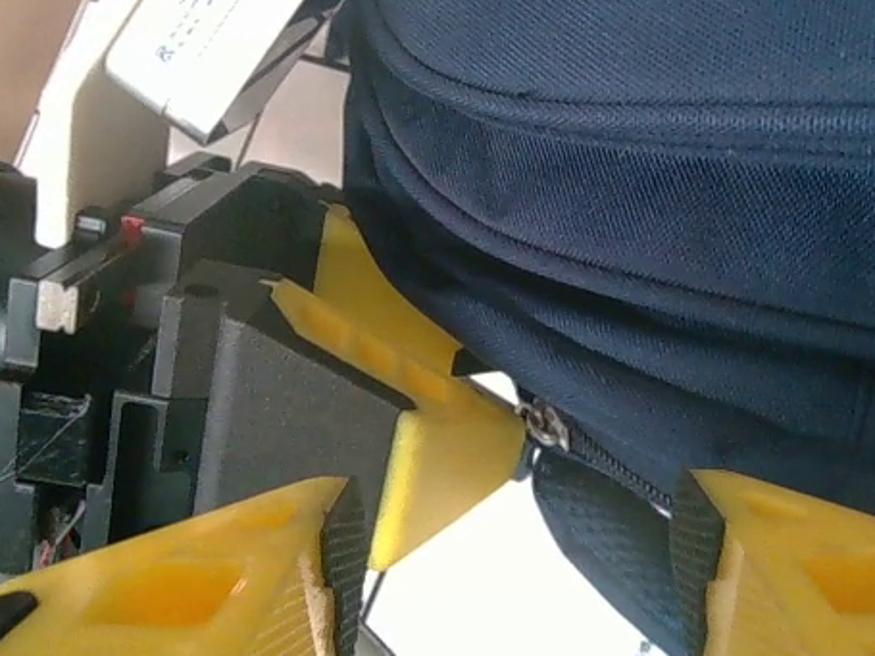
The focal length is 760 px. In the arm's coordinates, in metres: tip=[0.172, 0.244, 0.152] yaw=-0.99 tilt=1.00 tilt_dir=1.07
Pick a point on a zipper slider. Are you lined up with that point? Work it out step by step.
Zipper slider: at (545, 428)
Where the gripper would land if lowered straight down: (834, 515)
Offset right in the picture ≈ -0.032 m
Offset up in the picture ≈ 0.019 m
Picture right, in the arm's axes = (cos(yaw), sin(yaw)) = (cos(-0.99), sin(-0.99)) = (0.549, -0.836)
Picture up, in the arm's axes = (-sin(yaw), cos(yaw)) = (0.836, 0.549)
Move = offset right · picture right + offset up · picture up = -0.032 · (0.549, -0.836) + 0.019 · (0.836, 0.549) = (-0.002, 0.037) m
New position = tip + move = (0.172, 0.244) + (-0.002, 0.037) = (0.170, 0.281) m
Distance to move = √((-0.002)² + 0.037²) = 0.037 m
Lined up (within 0.02 m)? 0.037 ≥ 0.02, so no
